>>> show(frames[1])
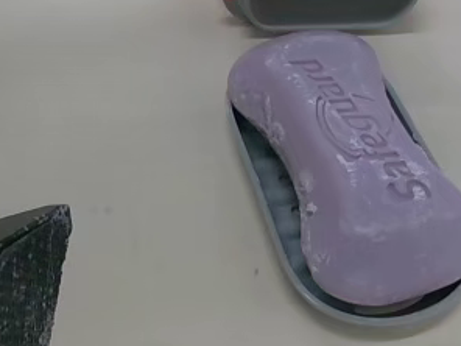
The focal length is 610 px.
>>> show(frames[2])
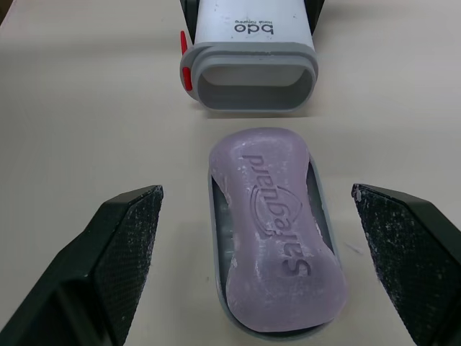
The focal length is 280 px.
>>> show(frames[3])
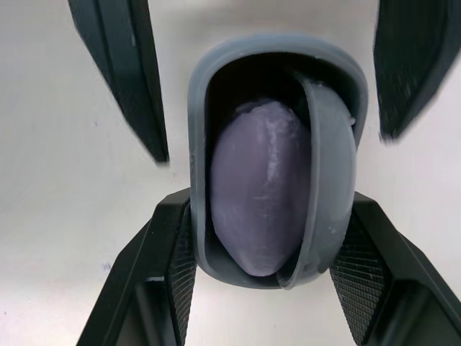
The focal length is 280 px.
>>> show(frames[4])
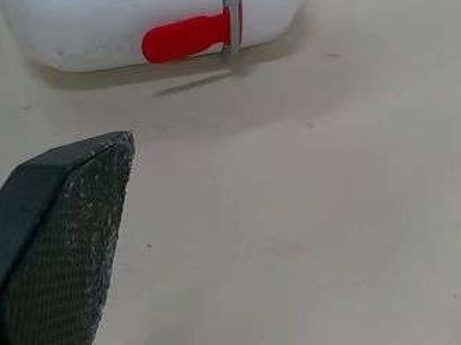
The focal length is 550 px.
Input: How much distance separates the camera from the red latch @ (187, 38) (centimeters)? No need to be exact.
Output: I'd say 19 centimeters.
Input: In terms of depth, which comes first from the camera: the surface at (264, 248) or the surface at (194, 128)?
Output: The surface at (264, 248) is closer to the camera.
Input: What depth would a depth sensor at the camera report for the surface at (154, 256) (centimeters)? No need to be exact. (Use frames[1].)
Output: It's 17 centimeters away.
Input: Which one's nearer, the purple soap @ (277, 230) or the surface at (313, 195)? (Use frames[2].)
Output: That's the purple soap @ (277, 230).
